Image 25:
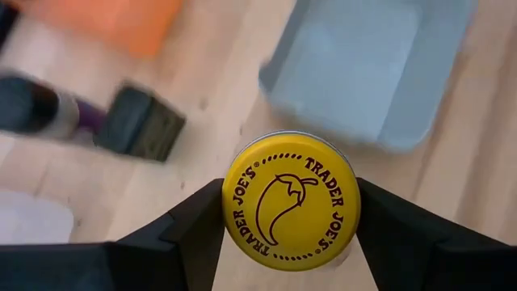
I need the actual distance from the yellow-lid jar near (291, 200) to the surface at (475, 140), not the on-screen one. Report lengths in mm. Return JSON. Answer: {"answer_mm": 288}
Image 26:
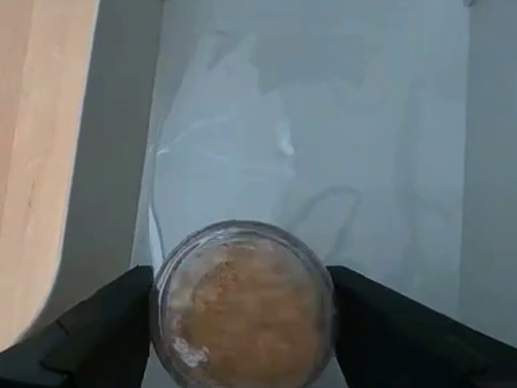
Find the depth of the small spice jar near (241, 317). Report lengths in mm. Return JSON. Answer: {"answer_mm": 83}
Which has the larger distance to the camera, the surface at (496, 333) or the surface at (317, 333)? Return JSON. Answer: {"answer": "surface at (496, 333)"}
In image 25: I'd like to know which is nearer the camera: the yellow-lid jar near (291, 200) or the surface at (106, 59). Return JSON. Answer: {"answer": "yellow-lid jar near (291, 200)"}
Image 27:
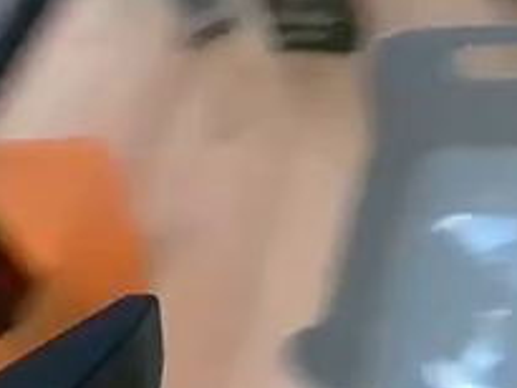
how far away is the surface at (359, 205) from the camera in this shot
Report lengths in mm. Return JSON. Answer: {"answer_mm": 377}
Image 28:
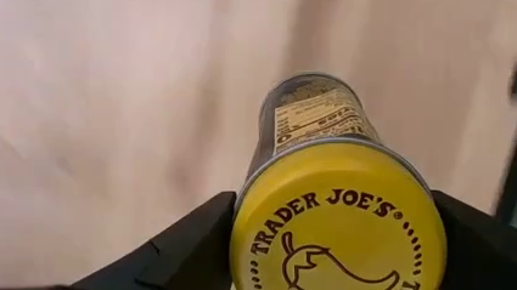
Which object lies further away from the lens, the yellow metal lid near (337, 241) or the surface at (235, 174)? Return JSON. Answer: {"answer": "surface at (235, 174)"}
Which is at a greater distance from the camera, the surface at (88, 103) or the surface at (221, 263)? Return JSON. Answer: {"answer": "surface at (88, 103)"}
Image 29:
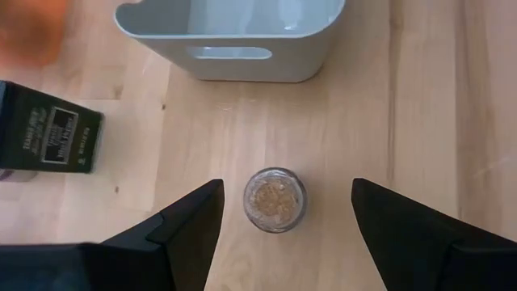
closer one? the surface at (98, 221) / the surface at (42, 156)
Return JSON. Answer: {"answer": "surface at (42, 156)"}
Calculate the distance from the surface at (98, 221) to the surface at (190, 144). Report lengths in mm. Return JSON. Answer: {"answer_mm": 107}
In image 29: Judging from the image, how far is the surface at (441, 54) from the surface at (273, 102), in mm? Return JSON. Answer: {"answer_mm": 134}
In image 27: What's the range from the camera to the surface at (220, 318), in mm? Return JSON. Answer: {"answer_mm": 414}
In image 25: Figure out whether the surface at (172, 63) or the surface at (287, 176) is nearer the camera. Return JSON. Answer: {"answer": "surface at (287, 176)"}
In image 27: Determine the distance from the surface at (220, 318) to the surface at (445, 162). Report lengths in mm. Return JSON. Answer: {"answer_mm": 144}
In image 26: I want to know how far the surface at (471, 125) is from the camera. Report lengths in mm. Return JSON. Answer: {"answer_mm": 174}
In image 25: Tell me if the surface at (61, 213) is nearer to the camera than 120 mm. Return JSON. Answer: {"answer": false}
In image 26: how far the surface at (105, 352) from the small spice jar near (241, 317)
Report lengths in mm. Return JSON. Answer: {"answer_mm": 27}
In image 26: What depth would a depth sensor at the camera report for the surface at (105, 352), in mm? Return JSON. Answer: {"answer_mm": 67}
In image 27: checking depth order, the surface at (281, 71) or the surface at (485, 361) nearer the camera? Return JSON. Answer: {"answer": "surface at (485, 361)"}
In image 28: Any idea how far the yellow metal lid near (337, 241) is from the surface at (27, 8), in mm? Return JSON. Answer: {"answer_mm": 239}
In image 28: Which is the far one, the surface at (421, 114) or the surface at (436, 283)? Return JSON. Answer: {"answer": "surface at (421, 114)"}
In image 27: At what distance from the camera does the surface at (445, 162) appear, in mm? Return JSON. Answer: {"answer_mm": 432}
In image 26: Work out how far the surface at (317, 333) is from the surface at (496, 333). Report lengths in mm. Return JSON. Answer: {"answer_mm": 91}
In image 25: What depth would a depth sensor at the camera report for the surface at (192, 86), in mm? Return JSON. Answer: {"answer_mm": 291}
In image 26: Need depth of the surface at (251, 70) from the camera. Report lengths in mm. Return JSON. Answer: {"answer_mm": 183}
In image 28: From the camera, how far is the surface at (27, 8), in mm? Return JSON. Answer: {"answer_mm": 239}
